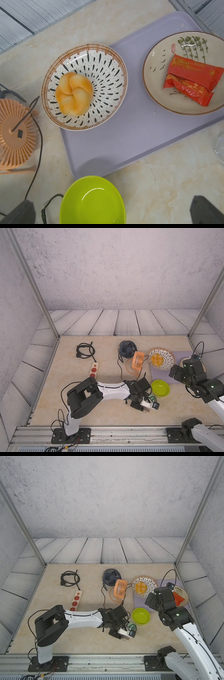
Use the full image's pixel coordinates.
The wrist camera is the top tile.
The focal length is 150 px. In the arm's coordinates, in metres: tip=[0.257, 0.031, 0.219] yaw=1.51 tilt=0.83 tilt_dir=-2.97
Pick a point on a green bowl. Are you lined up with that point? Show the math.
Green bowl: at (92, 208)
Spot straight below the gripper: (131, 184)
Gap right in the image ≈ -0.074 m
Gap up in the image ≈ -0.041 m
Image right, in the arm's axes = (cos(yaw), sin(yaw)) = (cos(1.51), sin(1.51)) = (0.061, 0.998)
Image up, in the arm's axes = (-sin(yaw), cos(yaw)) = (-0.998, 0.061)
Move = gap right × image right + gap up × image up = -0.074 × (0.061, 0.998) + (-0.041) × (-0.998, 0.061) = (0.036, -0.076) m
Target = tip + move = (0.257, 0.031) + (0.036, -0.076) = (0.293, -0.045) m
Length of the move = √(0.036² + (-0.076)²) = 0.084 m
Lined up (within 0.02 m)? 0.084 ≥ 0.02, so no
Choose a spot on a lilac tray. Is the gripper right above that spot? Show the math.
Lilac tray: at (124, 141)
Spot straight below the gripper: (131, 184)
Gap right in the image ≈ -0.011 m
Gap up in the image ≈ 0.076 m
Image right, in the arm's axes = (cos(yaw), sin(yaw)) = (cos(1.51), sin(1.51)) = (0.061, 0.998)
Image up, in the arm's axes = (-sin(yaw), cos(yaw)) = (-0.998, 0.061)
Move = gap right × image right + gap up × image up = -0.011 × (0.061, 0.998) + 0.076 × (-0.998, 0.061) = (-0.077, -0.006) m
Target = tip + move = (0.257, 0.031) + (-0.077, -0.006) = (0.180, 0.025) m
Length of the move = √((-0.077)² + (-0.006)²) = 0.077 m
Lined up (within 0.02 m)? 0.077 ≥ 0.02, so no
